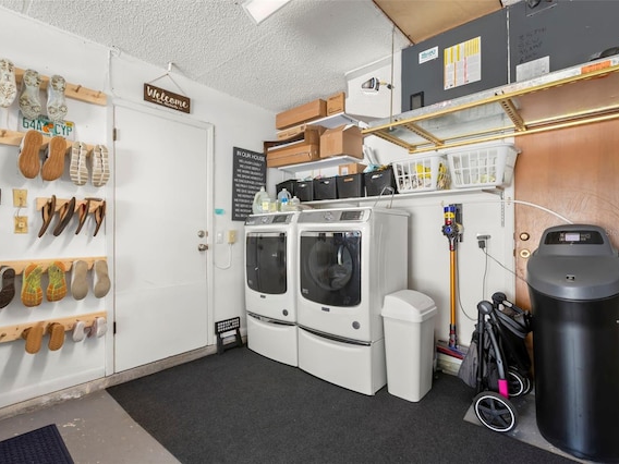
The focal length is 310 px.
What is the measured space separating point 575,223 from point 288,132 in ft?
8.16

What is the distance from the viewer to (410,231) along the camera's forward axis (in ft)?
8.99

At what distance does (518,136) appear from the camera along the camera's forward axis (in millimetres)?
2231

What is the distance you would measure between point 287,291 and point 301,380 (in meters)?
0.70

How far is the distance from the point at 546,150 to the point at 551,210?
0.40m

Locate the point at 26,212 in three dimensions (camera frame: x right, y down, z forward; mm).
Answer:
(-1849, -124, 1950)

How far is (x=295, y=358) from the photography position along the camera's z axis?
8.60 ft

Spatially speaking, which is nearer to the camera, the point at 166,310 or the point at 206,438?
the point at 206,438

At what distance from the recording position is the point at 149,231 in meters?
2.55

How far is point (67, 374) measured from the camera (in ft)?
6.91

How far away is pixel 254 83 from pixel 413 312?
2451mm

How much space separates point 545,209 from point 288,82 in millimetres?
2328

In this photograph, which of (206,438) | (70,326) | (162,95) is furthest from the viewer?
(162,95)

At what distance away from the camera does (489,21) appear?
67.8 inches

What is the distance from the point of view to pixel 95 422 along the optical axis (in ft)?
6.05

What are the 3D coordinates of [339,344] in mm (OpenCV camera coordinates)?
(215, 826, 2296)

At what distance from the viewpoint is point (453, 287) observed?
2437 millimetres

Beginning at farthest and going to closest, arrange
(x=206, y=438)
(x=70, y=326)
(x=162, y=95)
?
1. (x=162, y=95)
2. (x=70, y=326)
3. (x=206, y=438)

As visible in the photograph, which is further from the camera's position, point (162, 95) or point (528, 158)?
point (162, 95)

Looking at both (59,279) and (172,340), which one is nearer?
(59,279)

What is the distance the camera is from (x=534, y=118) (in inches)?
79.6

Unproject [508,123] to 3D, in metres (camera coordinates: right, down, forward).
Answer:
(1.31, -0.72, 2.13)

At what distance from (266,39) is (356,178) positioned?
4.23ft
